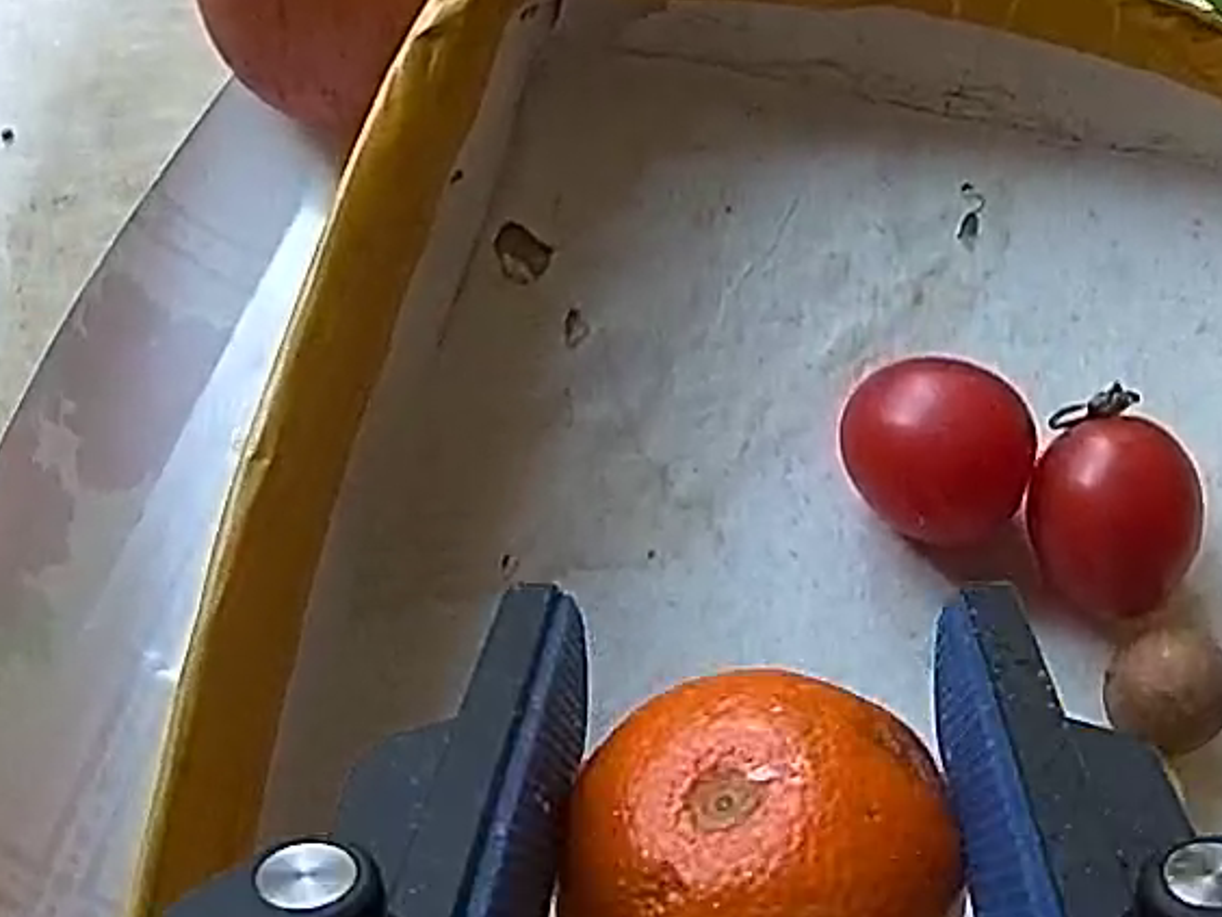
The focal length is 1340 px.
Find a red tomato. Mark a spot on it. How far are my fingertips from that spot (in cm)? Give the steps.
Where the fingertips would meet: at (751, 626), depth ≈ 13.1 cm
Red tomato: at (934, 434), depth ≈ 20.9 cm
Forward = object depth − fingertip depth = 20.9 − 13.1 = 7.8 cm
Right of the fingertips ≈ 2.9 cm
Down from the fingertips ≈ -1.0 cm
Total distance = √(forward² + right² + down²) = √(7.8² + 2.9² + (-1.0)²) = 8.4 cm
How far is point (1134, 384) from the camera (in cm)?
24.2
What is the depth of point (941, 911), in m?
0.10
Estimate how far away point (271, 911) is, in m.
0.07
